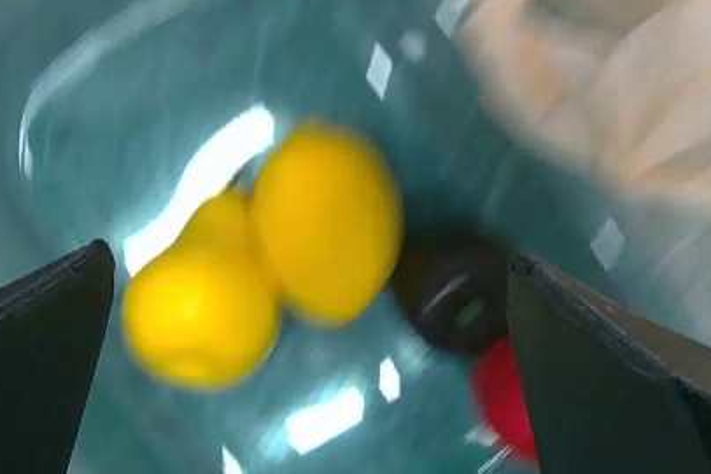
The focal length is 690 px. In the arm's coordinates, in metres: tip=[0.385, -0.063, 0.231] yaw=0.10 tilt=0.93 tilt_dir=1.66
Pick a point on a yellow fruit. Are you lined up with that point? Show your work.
Yellow fruit: at (328, 219)
Where the gripper would land, going straight down: (320, 241)
Offset right in the image ≈ 0.004 m
Offset up in the image ≈ 0.010 m
Image right, in the arm's axes = (cos(yaw), sin(yaw)) = (cos(0.10), sin(0.10)) = (0.995, 0.100)
Image up, in the arm's axes = (-sin(yaw), cos(yaw)) = (-0.100, 0.995)
Move = offset right * image right + offset up * image up = 0.004 * (0.995, 0.100) + 0.010 * (-0.100, 0.995) = (0.003, 0.010) m
New position = tip + move = (0.385, -0.063) + (0.003, 0.010) = (0.388, -0.053) m
Distance to move = sqrt(0.003^2 + 0.010^2) = 0.010 m
Lined up (within 0.02 m)? 0.010 < 0.02, so yes
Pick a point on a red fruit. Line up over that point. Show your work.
Red fruit: at (496, 380)
Where the gripper would land, going straight down: (320, 241)
Offset right in the image ≈ 0.080 m
Offset up in the image ≈ -0.062 m
Image right, in the arm's axes = (cos(yaw), sin(yaw)) = (cos(0.10), sin(0.10)) = (0.995, 0.100)
Image up, in the arm's axes = (-sin(yaw), cos(yaw)) = (-0.100, 0.995)
Move = offset right * image right + offset up * image up = 0.080 * (0.995, 0.100) + (-0.062) * (-0.100, 0.995) = (0.086, -0.054) m
New position = tip + move = (0.385, -0.063) + (0.086, -0.054) = (0.471, -0.117) m
Distance to move = sqrt(0.086^2 + (-0.054)^2) = 0.102 m
Lined up already (within 0.02 m)? 0.102 >= 0.02, so no
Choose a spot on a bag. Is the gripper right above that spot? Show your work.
Bag: at (682, 27)
Where the gripper would land, going straight down: (320, 241)
Offset right in the image ≈ 0.124 m
Offset up in the image ≈ 0.077 m
Image right, in the arm's axes = (cos(yaw), sin(yaw)) = (cos(0.10), sin(0.10)) = (0.995, 0.100)
Image up, in the arm's axes = (-sin(yaw), cos(yaw)) = (-0.100, 0.995)
Move = offset right * image right + offset up * image up = 0.124 * (0.995, 0.100) + 0.077 * (-0.100, 0.995) = (0.116, 0.089) m
New position = tip + move = (0.385, -0.063) + (0.116, 0.089) = (0.501, 0.026) m
Distance to move = sqrt(0.116^2 + 0.089^2) = 0.146 m
Lined up (within 0.02 m)? 0.146 >= 0.02, so no
